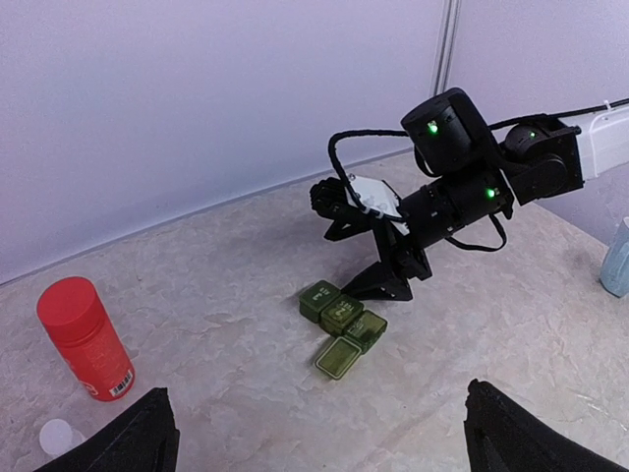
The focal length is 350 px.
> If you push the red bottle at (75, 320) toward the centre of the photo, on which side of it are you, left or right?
left
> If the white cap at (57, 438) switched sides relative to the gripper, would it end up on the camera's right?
yes
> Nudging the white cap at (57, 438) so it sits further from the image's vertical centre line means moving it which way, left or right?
left
